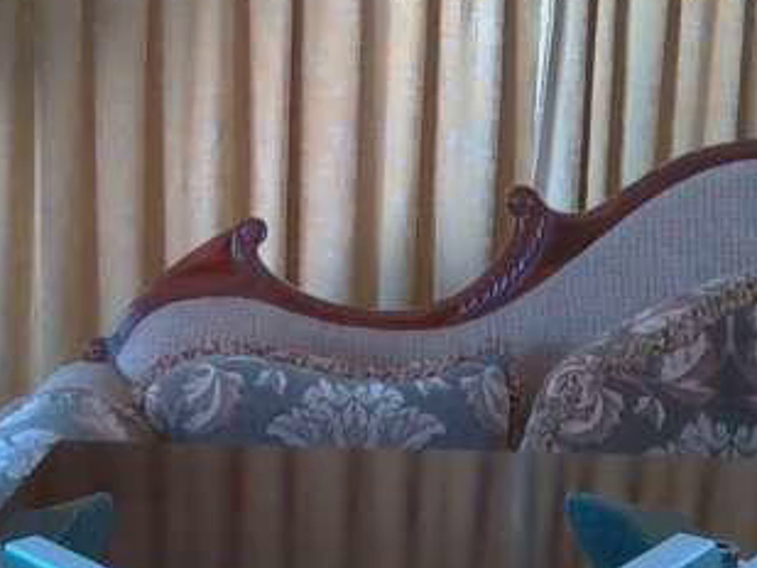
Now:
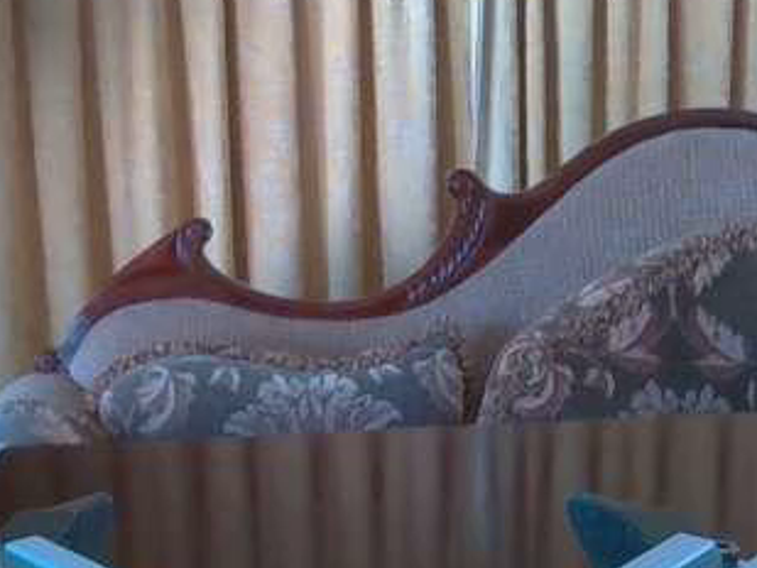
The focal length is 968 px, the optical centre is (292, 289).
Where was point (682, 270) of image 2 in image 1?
[742, 303]
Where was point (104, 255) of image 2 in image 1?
[157, 249]
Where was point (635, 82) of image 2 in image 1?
[704, 107]
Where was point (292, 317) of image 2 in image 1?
[341, 323]
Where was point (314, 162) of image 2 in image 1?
[372, 169]
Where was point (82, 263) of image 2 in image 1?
[135, 255]
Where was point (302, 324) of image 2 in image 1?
[350, 331]
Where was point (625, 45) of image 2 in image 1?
[696, 69]
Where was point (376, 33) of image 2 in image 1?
[443, 43]
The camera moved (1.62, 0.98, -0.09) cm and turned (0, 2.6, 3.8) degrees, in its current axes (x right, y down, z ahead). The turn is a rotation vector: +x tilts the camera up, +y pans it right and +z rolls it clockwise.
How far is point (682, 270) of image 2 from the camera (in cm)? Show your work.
Match in image 1: (742, 303)
Lens distortion: small
With the camera's turn undone = (742, 303) rotated by (0, -2.6, -3.8) degrees = (690, 275)
Parallax in x = 690 - 682 = 8 px, too small to triangulate
Depth: about 176.9 cm
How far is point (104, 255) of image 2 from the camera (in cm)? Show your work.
Match in image 1: (157, 249)
Lens distortion: small
With the camera's turn undone = (157, 249) rotated by (0, -2.6, -3.8) degrees = (110, 259)
Parallax in x = 110 - 104 = 6 px, too small to triangulate
Depth: about 254.6 cm
